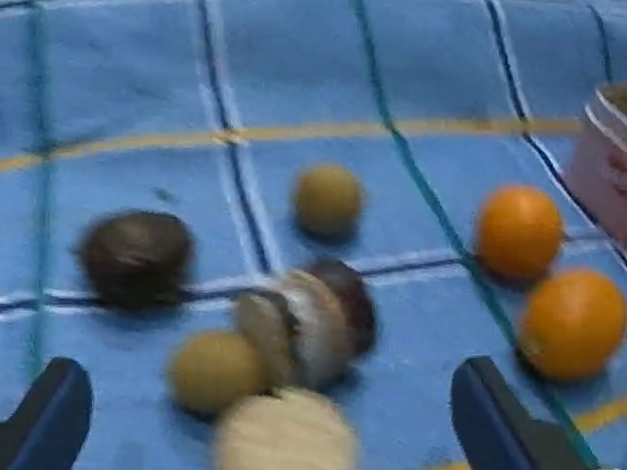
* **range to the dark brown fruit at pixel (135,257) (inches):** 6.8
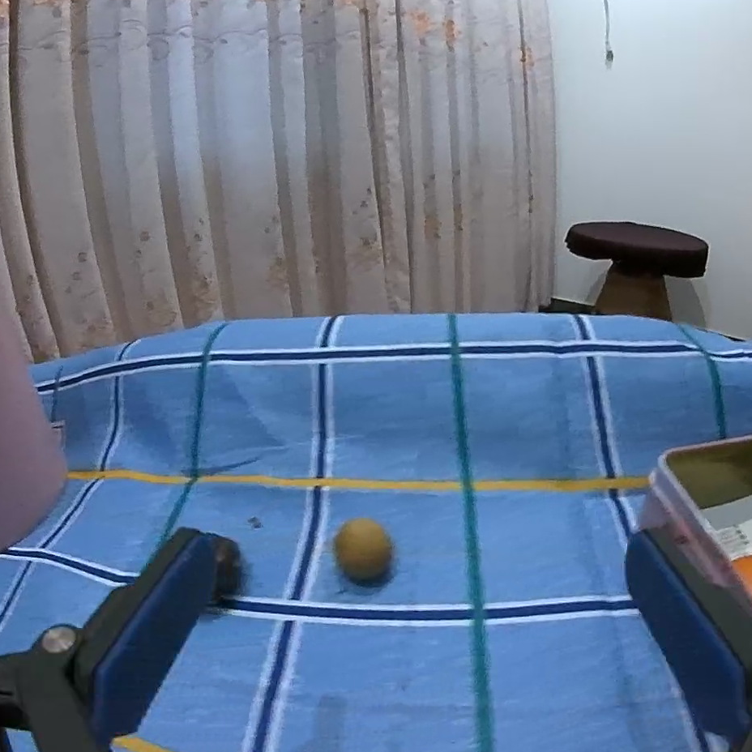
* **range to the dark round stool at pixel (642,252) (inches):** 66.7
